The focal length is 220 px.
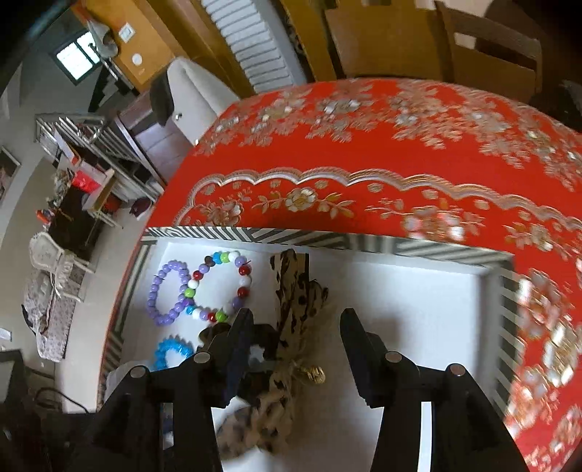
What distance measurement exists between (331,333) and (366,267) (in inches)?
2.00

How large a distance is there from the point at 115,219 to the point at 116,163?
1056 mm

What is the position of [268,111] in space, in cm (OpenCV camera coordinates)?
(-4.1, -24.1, 31.1)

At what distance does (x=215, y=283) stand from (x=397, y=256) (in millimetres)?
150

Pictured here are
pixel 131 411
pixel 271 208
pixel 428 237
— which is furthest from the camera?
pixel 271 208

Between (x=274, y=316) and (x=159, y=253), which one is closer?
(x=274, y=316)

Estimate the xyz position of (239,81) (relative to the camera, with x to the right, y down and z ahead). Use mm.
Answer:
(-224, -738, 705)

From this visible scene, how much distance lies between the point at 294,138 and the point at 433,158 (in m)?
0.164

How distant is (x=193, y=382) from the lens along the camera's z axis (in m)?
0.064

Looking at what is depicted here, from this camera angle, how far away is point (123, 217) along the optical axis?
6.740ft

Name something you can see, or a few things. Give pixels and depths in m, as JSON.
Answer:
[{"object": "red floral tablecloth", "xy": [363, 145], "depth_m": 0.208}]

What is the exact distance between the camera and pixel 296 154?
234 mm

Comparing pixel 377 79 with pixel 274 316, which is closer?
pixel 274 316

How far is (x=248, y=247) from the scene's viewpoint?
18.4 cm

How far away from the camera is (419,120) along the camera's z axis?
19.9 cm

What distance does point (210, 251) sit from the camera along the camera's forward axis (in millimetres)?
205

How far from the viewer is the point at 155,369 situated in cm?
16.7

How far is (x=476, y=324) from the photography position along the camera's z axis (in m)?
0.108
